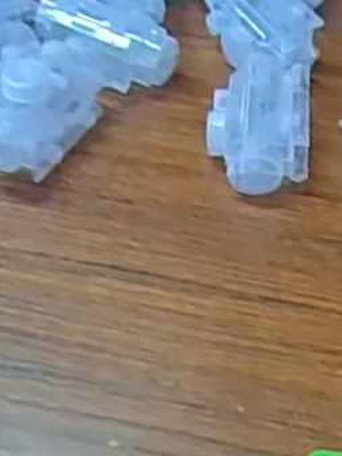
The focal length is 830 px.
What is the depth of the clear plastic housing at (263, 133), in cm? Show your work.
Edge pixels: (257, 53), (257, 195)
Physical span ≈ 6.5 cm
Span in pixels = 195 − 53 = 142 px
Distance from the camera = focal length × physical span ÷ span in pixels = 830 × 6.5 ÷ 142 = 38.0 cm
